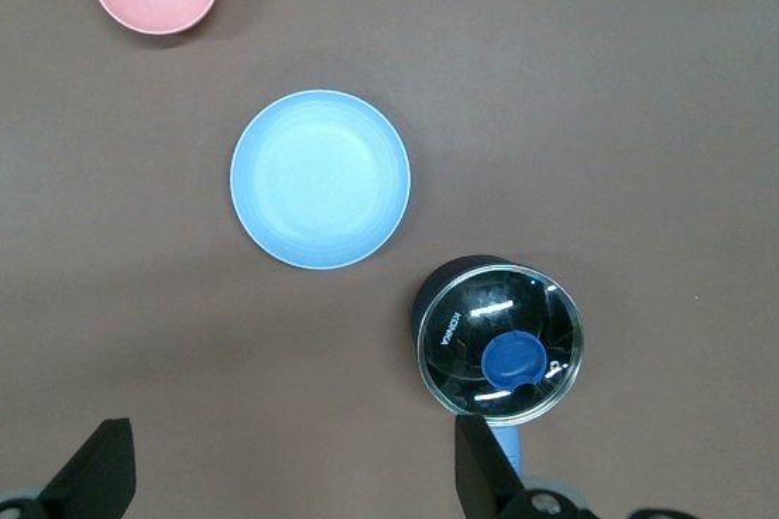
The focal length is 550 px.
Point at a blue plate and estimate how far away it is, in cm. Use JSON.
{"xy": [321, 179], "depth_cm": 62.6}
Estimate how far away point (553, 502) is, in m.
0.103
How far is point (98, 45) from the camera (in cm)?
62.0
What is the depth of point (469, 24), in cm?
61.2
